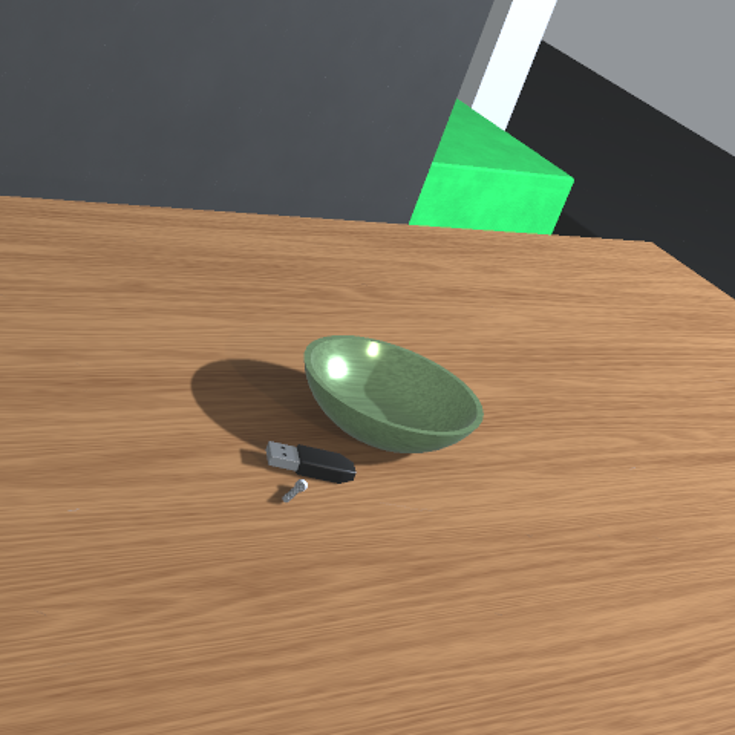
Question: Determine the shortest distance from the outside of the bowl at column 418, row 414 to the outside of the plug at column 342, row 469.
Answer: 16 mm

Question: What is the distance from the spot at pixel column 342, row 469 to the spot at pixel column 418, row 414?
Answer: 84 mm

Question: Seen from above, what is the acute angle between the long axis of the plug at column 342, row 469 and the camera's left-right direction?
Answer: 9°

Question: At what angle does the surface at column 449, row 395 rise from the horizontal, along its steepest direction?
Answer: 60°

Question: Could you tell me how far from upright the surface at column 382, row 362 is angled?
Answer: 32°

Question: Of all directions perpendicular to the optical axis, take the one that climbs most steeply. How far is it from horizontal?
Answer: 66°

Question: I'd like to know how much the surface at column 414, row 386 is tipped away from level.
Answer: 50°

